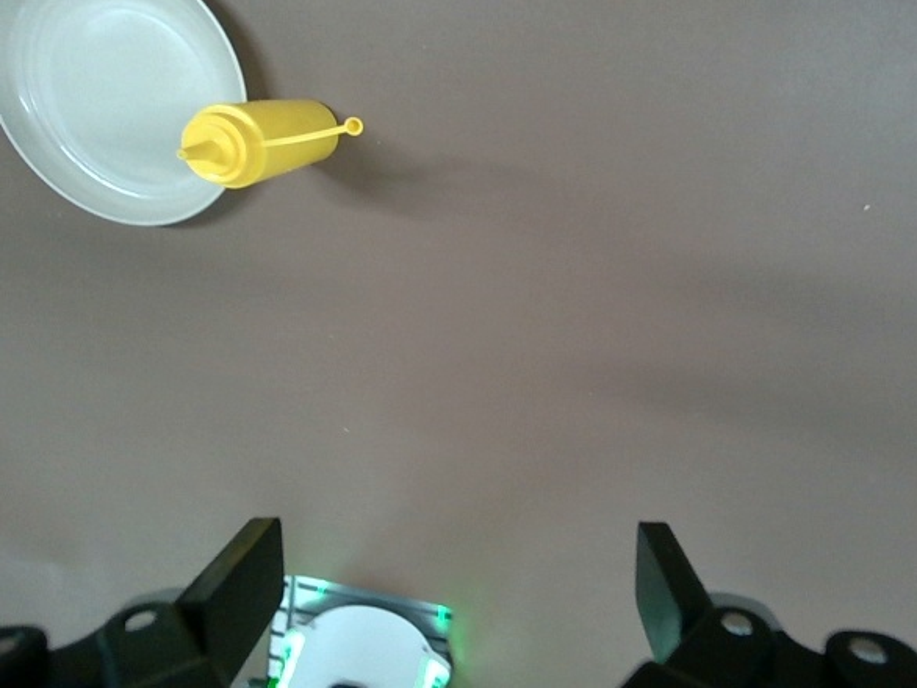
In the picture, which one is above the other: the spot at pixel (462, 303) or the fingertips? The spot at pixel (462, 303) appears above the fingertips in the picture.
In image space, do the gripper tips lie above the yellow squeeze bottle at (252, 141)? No.
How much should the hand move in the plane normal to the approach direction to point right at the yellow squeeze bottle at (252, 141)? Go 0.131 meters left and 0.137 meters up.
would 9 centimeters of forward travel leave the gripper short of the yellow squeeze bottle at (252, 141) yes
